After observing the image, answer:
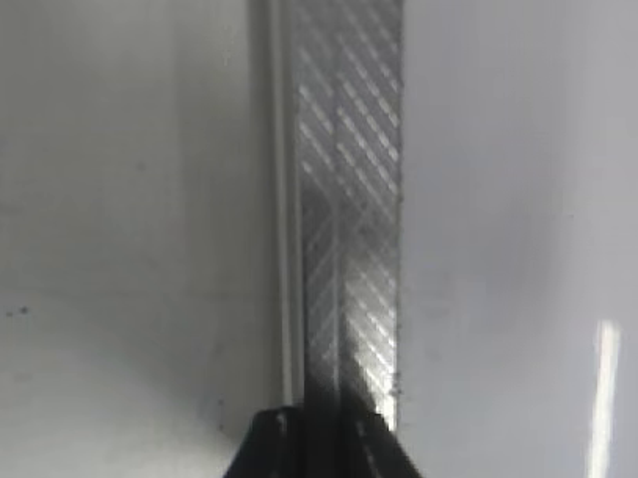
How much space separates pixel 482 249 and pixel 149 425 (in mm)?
58

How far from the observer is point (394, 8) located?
103mm

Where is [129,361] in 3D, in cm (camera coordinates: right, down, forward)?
(-2.8, 1.8, 11.3)

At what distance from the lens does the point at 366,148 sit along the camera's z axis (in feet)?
0.342

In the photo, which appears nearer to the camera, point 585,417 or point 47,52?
point 47,52

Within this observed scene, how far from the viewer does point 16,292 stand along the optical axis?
106mm

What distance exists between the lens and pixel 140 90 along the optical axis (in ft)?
0.340

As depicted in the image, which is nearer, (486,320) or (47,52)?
(47,52)

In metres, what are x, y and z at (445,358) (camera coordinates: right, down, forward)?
(0.020, 0.019, 0.125)

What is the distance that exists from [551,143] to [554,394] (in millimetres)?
43

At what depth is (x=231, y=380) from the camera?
11.8cm

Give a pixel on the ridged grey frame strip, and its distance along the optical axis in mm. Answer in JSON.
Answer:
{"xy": [347, 152], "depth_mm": 103}

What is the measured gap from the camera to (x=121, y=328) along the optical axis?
111 mm

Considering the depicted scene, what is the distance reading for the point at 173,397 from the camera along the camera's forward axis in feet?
0.382

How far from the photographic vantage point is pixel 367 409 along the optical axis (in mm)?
112

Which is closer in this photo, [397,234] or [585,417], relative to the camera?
[397,234]

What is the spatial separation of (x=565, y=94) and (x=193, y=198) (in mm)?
58

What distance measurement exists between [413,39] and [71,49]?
1.82 inches
